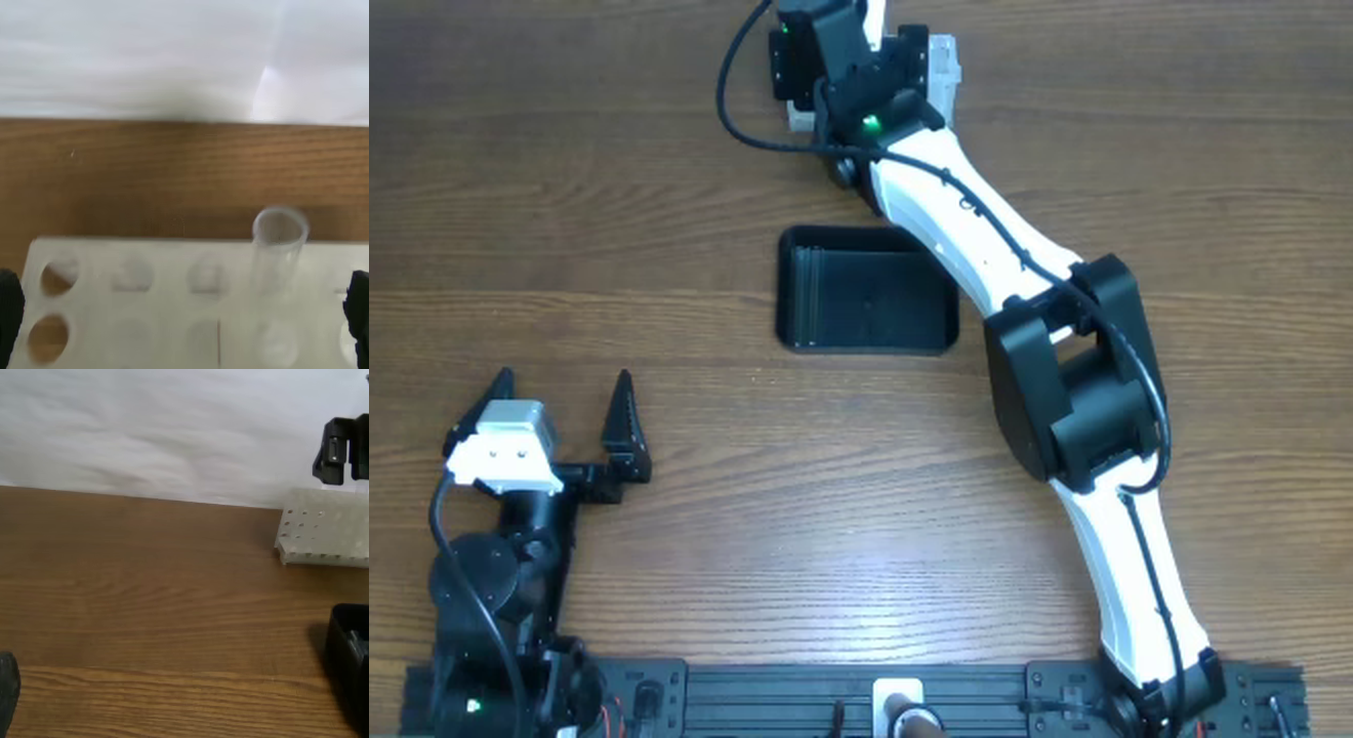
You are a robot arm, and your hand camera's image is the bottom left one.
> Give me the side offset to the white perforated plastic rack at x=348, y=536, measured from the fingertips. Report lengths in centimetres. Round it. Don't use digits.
Right twenty-one centimetres
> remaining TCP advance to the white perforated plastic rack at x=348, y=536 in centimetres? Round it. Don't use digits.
Thirty-six centimetres
